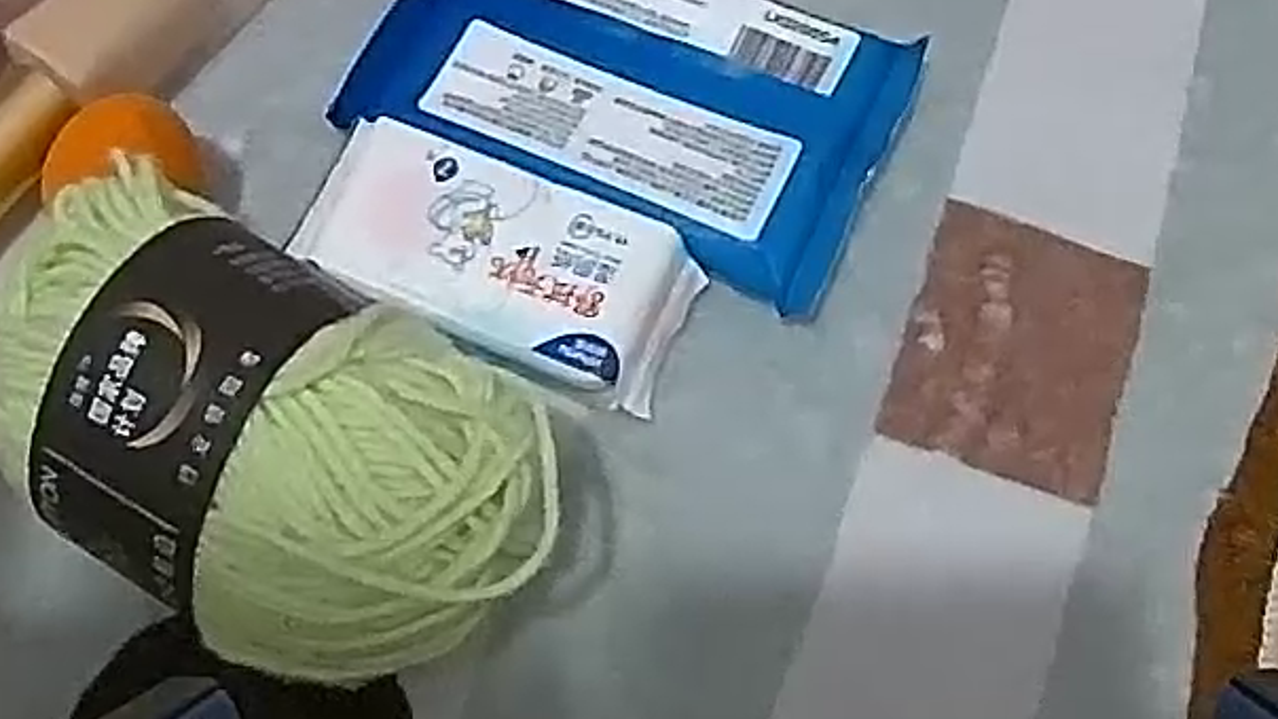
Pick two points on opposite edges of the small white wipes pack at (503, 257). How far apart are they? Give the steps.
Real span ≈ 8.7 cm
Endpoints: (329, 179), (676, 335)
Span in the image = √((676 − 329)² + (335 − 179)²) = 380 px
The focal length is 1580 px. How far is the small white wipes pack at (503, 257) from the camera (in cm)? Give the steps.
Depth = focal length × real span ÷ span in the image = 1580 × 8.7 ÷ 380 = 36.2 cm
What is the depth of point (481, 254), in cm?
34.8
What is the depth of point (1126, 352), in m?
0.377
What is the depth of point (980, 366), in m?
0.371
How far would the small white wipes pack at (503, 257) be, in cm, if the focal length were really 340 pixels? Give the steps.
Depth = focal length × real span ÷ span in the image = 340 × 8.7 ÷ 380 = 7.8 cm
